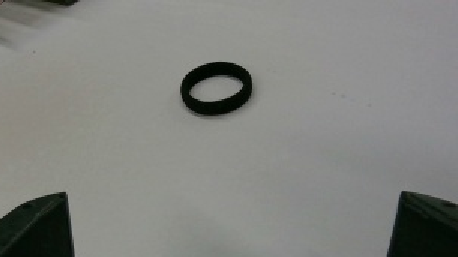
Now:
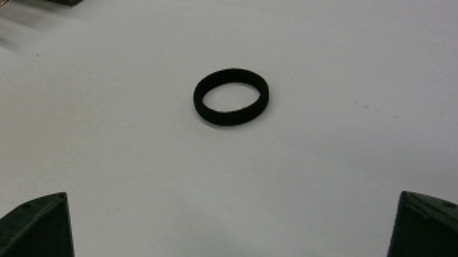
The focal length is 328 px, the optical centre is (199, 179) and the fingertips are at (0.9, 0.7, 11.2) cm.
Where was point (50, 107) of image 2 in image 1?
[45, 100]
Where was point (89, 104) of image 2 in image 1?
[82, 97]
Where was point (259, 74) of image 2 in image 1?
[243, 66]
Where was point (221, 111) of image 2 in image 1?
[206, 101]
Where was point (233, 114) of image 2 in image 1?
[217, 104]
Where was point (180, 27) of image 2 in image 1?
[170, 24]
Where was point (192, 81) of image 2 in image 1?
[180, 74]
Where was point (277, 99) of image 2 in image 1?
[260, 90]
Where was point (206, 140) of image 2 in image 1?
[192, 129]
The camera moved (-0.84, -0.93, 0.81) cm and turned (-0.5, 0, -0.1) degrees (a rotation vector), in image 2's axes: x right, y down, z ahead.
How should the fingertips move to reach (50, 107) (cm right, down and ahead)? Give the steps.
Match in image 1: (45, 100)
Lens distortion: small
Corrected for the turn = (45, 100) rotated by (0.5, 0, 0.1) degrees = (45, 97)
Shift in y = 97 − 107 = -10 px
Pixels from centre = 97 − 179 = -82 px
Depth = (focal length × move down − pixels from centre × move ahead) ÷ shift = (328 × (-0.93) − (-82) × 0.81) ÷ (-10) = (-305.04 − (-66.42)) ÷ (-10) = -238.62 ÷ (-10) = 23.9 cm
Right of the camera = (x − centre x) × depth ÷ focal length = (50 − 199) × 23.9 ÷ 328 = -10.9 cm
Down from the camera = (y − centre y) × depth ÷ focal length = (107 − 179) × 23.9 ÷ 328 = -5.2 cm
From the fingertips = (right, down, depth) − fingertips = (-10.9, -5.2, 23.9) − (0.9, 0.7, 11.2) = (-11.8, -5.9, 12.7) cm
Would the fingertips close on that exact spot? no
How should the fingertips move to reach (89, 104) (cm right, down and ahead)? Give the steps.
Match in image 1: (82, 97)
Lens distortion: small
Corrected for the turn = (82, 97) rotated by (0.5, 0, 0.1) degrees = (82, 94)
Shift in y = 94 − 104 = -10 px
Pixels from centre = 94 − 179 = -85 px
Depth = (focal length × move down − pixels from centre × move ahead) ÷ shift = (328 × (-0.93) − (-85) × 0.81) ÷ (-10) = (-305.04 − (-68.85)) ÷ (-10) = -236.19 ÷ (-10) = 23.6 cm
Right of the camera = (x − centre x) × depth ÷ focal length = (89 − 199) × 23.6 ÷ 328 = -7.9 cm
Down from the camera = (y − centre y) × depth ÷ focal length = (104 − 179) × 23.6 ÷ 328 = -5.4 cm
From the fingertips = (right, down, depth) − fingertips = (-7.9, -5.4, 23.6) − (0.9, 0.7, 11.2) = (-8.8, -6.1, 12.4) cm
Would the fingertips close on that exact spot? no
